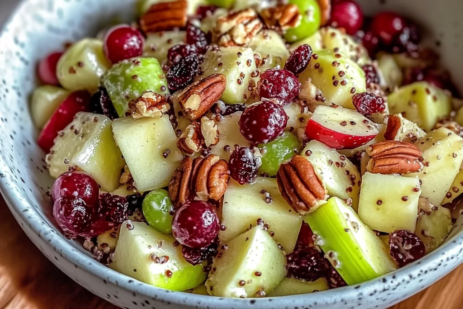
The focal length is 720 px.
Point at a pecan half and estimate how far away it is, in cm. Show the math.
Position in the image: (199, 179)
Endpoints: (169, 192), (228, 168)
Size in pixels = sqrt((228 - 169)^2 + (192 - 168)^2) = 64 px
True size ≈ 2.2 cm
Depth = focal length * true size / size in pixels = 720 * 2.2 / 64 = 24.8 cm
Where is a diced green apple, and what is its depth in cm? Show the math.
Position in the image: (145, 255)
Endpoints: (118, 240), (200, 283)
Size in pixels = sqrt((200 - 118)^2 + (283 - 240)^2) = 93 px
True size ≈ 3.1 cm
Depth = focal length * true size / size in pixels = 720 * 3.1 / 93 = 24.0 cm
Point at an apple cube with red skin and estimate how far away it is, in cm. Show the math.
Position in the image: (340, 127)
Endpoints: (307, 122), (378, 133)
Size in pixels = sqrt((378 - 307)^2 + (133 - 122)^2) = 72 px
True size ≈ 2.5 cm
Depth = focal length * true size / size in pixels = 720 * 2.5 / 72 = 25.0 cm
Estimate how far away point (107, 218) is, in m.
0.26
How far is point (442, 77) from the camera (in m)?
0.33
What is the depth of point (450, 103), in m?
0.31
